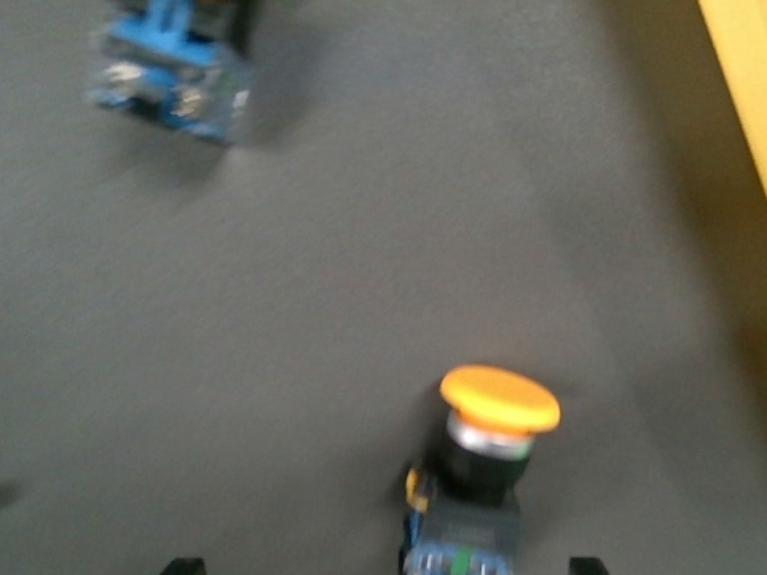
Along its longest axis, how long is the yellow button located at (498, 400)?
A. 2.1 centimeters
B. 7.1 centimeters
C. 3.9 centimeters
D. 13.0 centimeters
C. 3.9 centimeters
